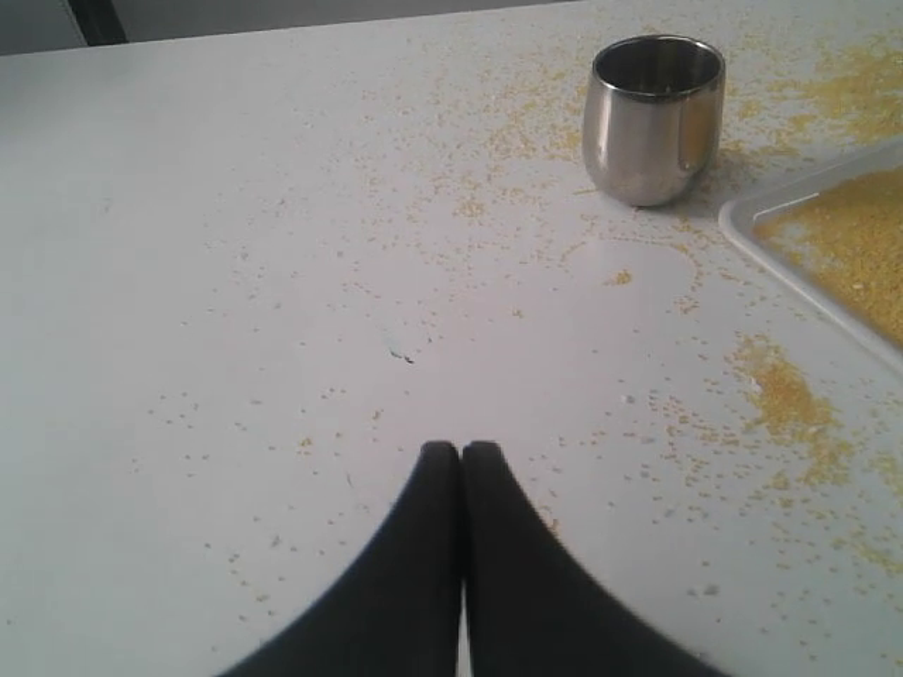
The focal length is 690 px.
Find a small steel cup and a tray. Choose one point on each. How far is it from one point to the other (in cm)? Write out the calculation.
Small steel cup: pixel (663, 109), depth ≈ 35.1 cm
Tray: pixel (764, 203), depth ≈ 38.1 cm
Gap in the image plane ≈ 7.7 cm
Depth gap = 38.1 − 35.1 = 3.0 cm
Total distance = √(gap in the image plane² + depth gap²) = √(7.7² + 3.0²) = 8.3 cm
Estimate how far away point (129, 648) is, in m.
0.24
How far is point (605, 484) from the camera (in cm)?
27.0
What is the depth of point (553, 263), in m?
0.37
